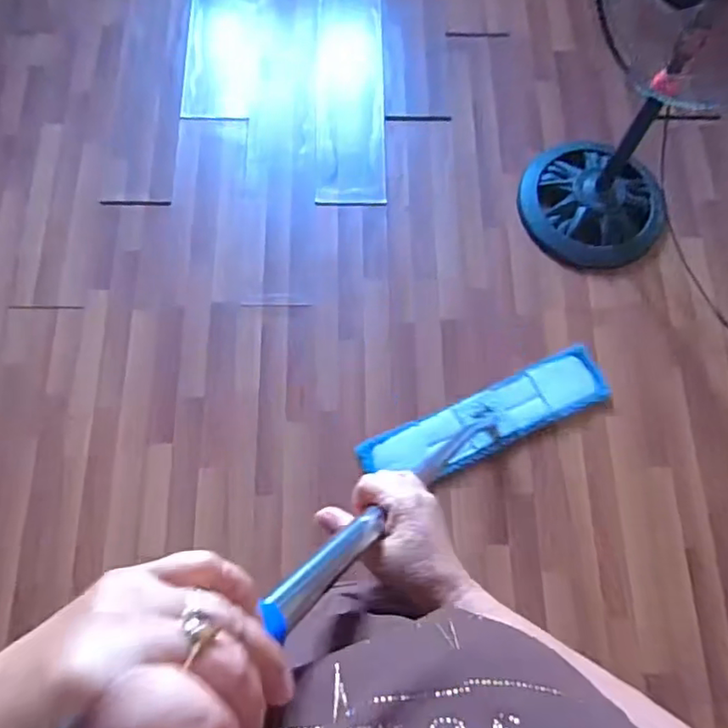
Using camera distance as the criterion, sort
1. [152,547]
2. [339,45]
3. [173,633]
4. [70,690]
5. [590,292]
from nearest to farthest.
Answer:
[70,690], [173,633], [152,547], [590,292], [339,45]

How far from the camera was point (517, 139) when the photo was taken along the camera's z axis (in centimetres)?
165.7

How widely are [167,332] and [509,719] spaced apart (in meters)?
1.293

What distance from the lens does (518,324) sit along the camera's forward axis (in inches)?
59.00

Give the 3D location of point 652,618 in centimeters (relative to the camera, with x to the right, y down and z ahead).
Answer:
(61.0, 54.6, 126.4)

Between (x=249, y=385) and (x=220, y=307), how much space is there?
0.220m

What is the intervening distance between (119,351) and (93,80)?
80.8 cm

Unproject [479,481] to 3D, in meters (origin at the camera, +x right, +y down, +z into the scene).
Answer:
(0.263, 0.274, 1.360)

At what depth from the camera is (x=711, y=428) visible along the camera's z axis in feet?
4.597

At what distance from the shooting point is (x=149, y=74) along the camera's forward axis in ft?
5.486

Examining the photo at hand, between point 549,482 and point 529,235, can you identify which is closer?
point 549,482

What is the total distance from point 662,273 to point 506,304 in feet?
1.310

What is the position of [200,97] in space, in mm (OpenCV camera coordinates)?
(-460, -741, 1672)

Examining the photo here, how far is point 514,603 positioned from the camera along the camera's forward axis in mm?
1251

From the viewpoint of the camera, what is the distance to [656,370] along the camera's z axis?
143.0 cm

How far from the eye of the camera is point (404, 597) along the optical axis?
1.369 feet

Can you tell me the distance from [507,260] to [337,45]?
80.0 cm

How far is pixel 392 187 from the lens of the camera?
62.63 inches

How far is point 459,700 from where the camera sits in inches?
10.31

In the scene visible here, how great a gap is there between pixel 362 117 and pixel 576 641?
4.609 ft

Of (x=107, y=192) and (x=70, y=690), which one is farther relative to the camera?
(x=107, y=192)

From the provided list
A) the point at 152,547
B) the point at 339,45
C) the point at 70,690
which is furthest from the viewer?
the point at 339,45
